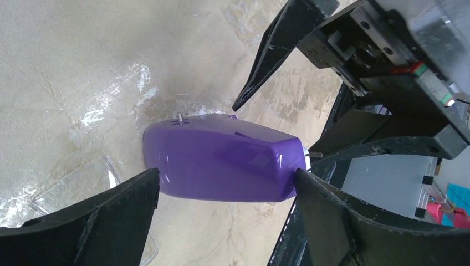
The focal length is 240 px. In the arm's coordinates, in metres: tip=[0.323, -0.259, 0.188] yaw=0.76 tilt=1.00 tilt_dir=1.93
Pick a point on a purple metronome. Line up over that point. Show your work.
Purple metronome: at (221, 163)
Going straight down, the gripper lands at: (204, 169)
Offset right in the image ≈ 0.006 m
Offset up in the image ≈ 0.006 m
Image right, in the arm's axes = (cos(yaw), sin(yaw)) = (cos(0.76), sin(0.76)) = (0.725, 0.689)
Image up, in the arm's axes = (-sin(yaw), cos(yaw)) = (-0.689, 0.725)
Move = offset right · image right + offset up · image up = 0.006 · (0.725, 0.689) + 0.006 · (-0.689, 0.725) = (0.000, 0.008) m
Target = tip + move = (0.323, -0.259) + (0.000, 0.008) = (0.323, -0.251) m
Distance to move = √(0.000² + 0.008²) = 0.008 m
Already lined up (within 0.02 m)? 0.008 < 0.02, so yes
